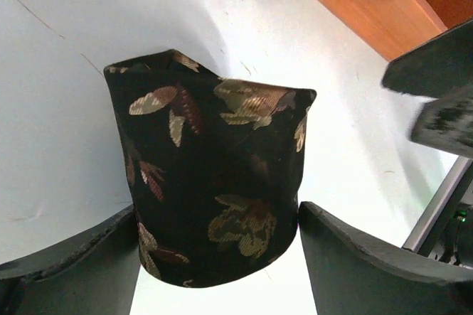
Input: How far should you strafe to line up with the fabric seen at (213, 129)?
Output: left: 0.001 metres
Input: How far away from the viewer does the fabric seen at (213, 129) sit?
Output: 0.092 metres
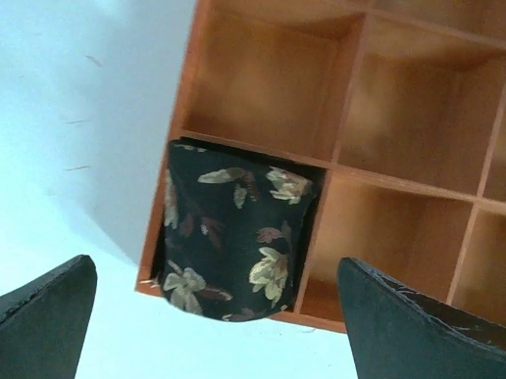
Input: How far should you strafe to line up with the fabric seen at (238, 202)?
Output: right: 0.011 metres
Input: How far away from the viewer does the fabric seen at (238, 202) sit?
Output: 0.179 metres
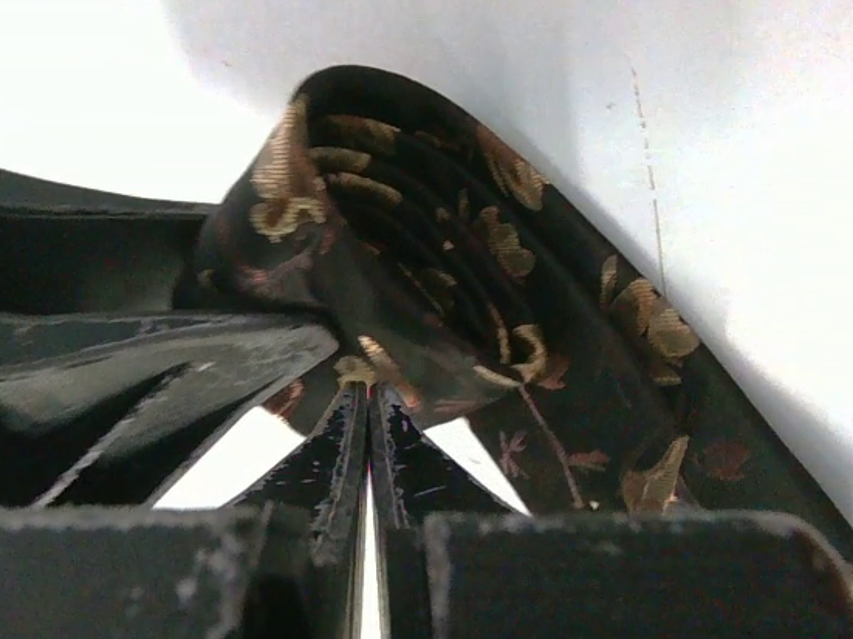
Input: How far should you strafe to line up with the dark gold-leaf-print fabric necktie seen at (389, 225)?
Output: right: 0.006 metres
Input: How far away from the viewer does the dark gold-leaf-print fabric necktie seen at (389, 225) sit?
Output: 0.174 metres
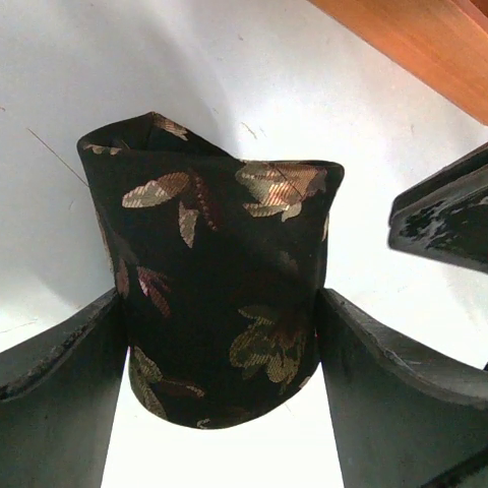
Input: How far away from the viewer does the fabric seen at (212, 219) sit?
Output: 0.107 metres
